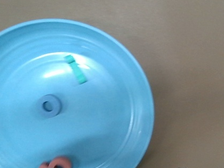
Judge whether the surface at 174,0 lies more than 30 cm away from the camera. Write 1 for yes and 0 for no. 0
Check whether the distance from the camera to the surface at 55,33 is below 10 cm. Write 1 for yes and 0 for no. 0
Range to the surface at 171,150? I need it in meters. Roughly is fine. 0.25 m.
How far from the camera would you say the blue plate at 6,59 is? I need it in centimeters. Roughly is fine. 22 cm.
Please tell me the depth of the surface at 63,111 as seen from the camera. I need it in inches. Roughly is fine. 9 in.
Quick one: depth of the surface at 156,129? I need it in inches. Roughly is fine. 10 in.
